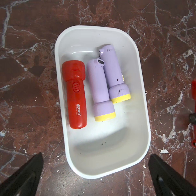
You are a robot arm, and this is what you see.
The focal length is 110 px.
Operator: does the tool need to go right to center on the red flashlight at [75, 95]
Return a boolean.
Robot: False
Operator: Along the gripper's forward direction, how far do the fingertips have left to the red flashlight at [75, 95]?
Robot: 124 mm or so.
